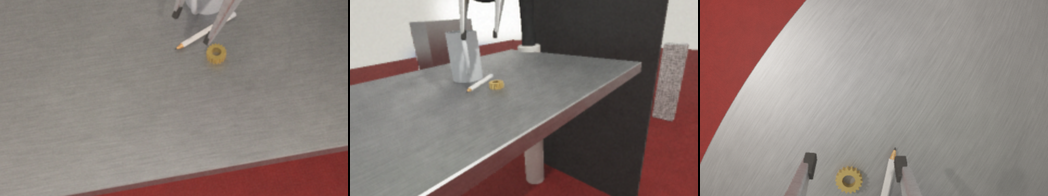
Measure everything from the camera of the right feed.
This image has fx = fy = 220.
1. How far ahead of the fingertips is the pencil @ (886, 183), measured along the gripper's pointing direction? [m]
0.055m
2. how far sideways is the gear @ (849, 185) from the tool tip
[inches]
Left 0.4in
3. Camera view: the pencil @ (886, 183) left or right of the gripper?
Right
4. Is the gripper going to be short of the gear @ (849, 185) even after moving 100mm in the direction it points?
No
